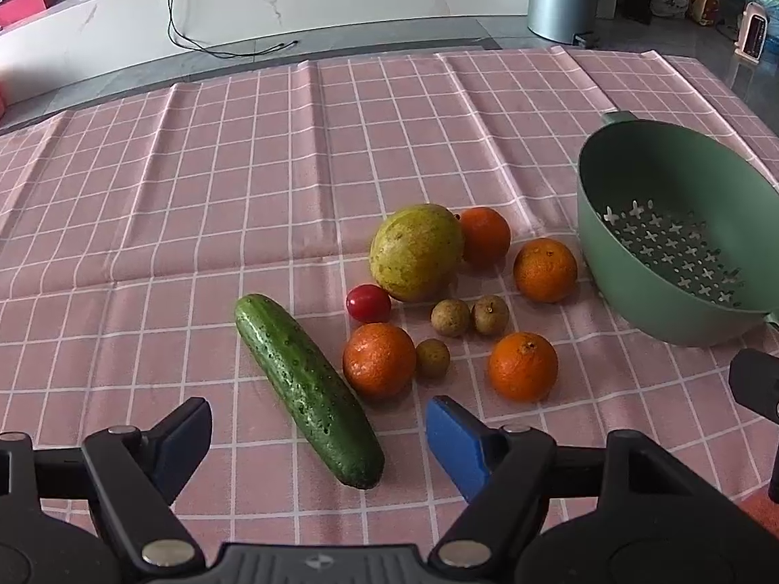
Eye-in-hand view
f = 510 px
1. In terms of distance to the camera, which is greater: the green colander or the cucumber?
The green colander
2. What would you say the width of the large green pear-like fruit is, in cm?
About 5.5 cm
3. Can you estimate how wide the cucumber actually is, in cm?
About 3.5 cm
